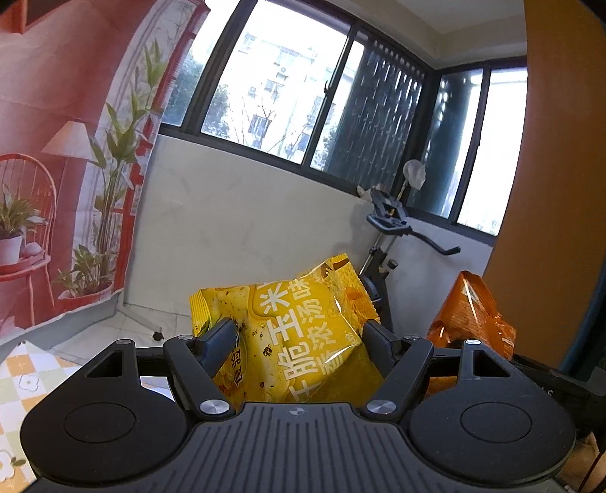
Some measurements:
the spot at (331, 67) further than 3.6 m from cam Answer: No
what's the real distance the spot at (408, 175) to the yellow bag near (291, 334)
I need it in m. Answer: About 1.89 m
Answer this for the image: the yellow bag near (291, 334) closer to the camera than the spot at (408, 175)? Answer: Yes
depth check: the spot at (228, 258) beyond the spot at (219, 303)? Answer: Yes
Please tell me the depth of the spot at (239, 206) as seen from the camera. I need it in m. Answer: About 1.52 m
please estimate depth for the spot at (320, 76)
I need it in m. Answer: About 1.60 m
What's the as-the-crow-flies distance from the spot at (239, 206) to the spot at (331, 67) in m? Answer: About 1.14 m
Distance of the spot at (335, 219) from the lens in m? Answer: About 1.73 m
